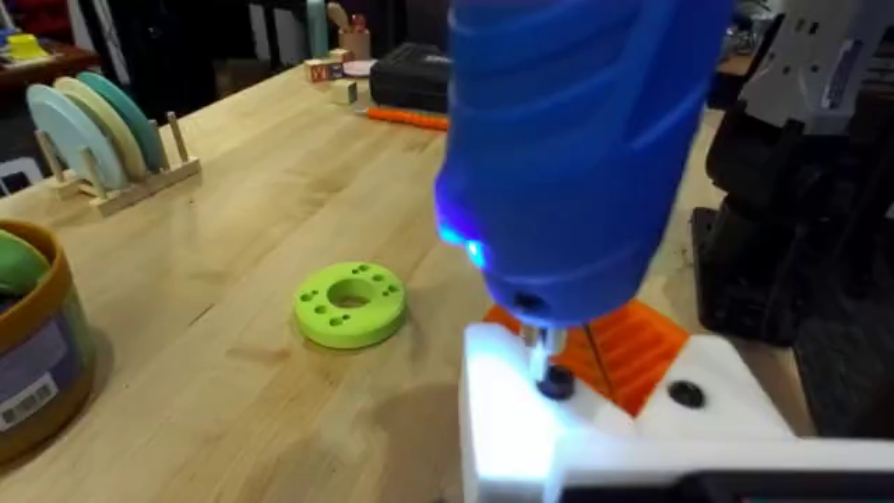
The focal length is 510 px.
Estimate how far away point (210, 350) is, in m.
0.376
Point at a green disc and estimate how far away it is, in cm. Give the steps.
Pixel: (352, 295)
Endpoints: (295, 305), (405, 305)
Size in pixels = 405 - 295 = 110 px
True size ~ 8.4 cm
Distance = focal length * true size / size in pixels = 510 * 8.4 / 110 = 38.9 cm
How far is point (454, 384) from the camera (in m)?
0.358
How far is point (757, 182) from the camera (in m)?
0.371
